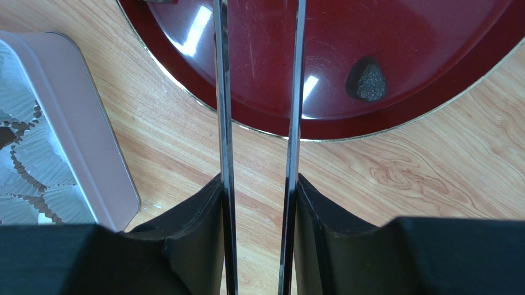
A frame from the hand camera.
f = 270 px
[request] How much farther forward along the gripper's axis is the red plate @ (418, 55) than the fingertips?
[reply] 10.1 centimeters
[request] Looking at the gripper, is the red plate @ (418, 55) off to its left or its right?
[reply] right
